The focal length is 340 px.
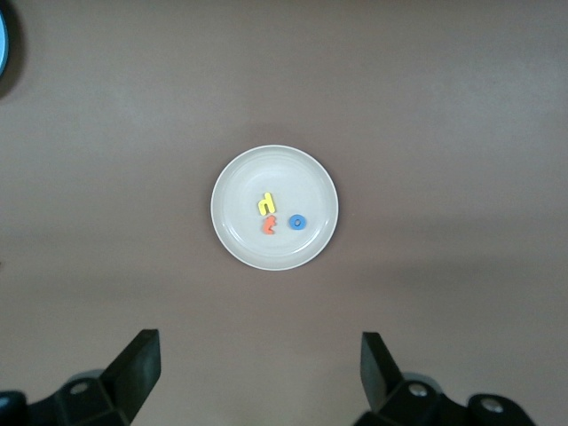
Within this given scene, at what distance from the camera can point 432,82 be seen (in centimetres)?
51.9

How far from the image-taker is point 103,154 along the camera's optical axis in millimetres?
552

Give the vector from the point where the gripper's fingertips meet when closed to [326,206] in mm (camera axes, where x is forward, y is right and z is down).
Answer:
(382, 74, -73)

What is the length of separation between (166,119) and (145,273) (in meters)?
0.261

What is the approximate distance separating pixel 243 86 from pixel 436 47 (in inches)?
11.64

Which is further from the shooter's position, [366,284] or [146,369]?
[366,284]

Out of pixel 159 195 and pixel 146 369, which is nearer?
pixel 146 369

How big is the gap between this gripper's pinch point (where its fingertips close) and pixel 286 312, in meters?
0.444

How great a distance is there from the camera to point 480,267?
1.870 feet

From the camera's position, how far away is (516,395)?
609mm

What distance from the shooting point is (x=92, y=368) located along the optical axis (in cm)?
62.3

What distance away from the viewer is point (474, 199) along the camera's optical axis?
1.806ft

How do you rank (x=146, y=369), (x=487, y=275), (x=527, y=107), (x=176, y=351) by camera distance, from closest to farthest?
(x=146, y=369) → (x=527, y=107) → (x=487, y=275) → (x=176, y=351)

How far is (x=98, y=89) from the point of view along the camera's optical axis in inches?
20.99

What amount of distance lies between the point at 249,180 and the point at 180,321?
27.9 cm

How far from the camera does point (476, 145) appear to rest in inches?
21.05

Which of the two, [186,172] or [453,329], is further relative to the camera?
[453,329]

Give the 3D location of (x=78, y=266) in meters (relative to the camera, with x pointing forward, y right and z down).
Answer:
(0.588, -0.359, 0.090)

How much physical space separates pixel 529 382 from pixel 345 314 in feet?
1.156

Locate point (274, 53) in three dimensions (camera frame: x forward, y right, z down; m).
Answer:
(0.518, -0.018, -0.243)

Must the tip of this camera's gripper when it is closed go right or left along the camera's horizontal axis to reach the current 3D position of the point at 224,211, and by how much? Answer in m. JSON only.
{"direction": "left", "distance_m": 0.088}

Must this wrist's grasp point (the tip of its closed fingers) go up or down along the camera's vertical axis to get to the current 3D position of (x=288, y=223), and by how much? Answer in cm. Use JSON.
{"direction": "up", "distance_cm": 4.5}

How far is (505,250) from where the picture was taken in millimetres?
564

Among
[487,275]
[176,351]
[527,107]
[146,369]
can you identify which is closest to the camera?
[146,369]

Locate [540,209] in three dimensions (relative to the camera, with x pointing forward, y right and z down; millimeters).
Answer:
(550, 412, -9)

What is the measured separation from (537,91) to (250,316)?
579 millimetres

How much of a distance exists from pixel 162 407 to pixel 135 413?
0.609 m
